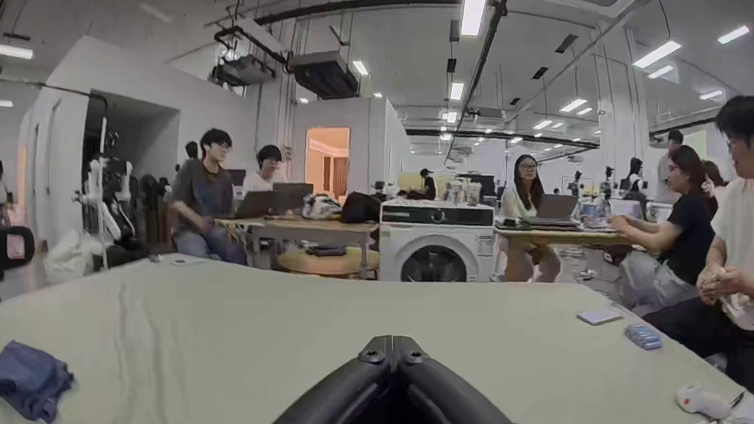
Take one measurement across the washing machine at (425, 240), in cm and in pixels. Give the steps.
Real span: about 58.7 cm
Edge pixels: (380, 239), (495, 243)
Span in pixels = sqrt((495 - 380)^2 + (243 - 239)^2) = 115 px
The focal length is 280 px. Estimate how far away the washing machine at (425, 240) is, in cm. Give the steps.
Depth = focal length * real span / span in pixels = 280 * 58.7 / 115 = 142.9 cm
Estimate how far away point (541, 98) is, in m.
7.252
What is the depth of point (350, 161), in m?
6.369
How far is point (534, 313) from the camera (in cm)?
74.6
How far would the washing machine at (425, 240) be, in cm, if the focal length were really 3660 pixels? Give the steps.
Depth = focal length * real span / span in pixels = 3660 * 58.7 / 115 = 1868.2 cm
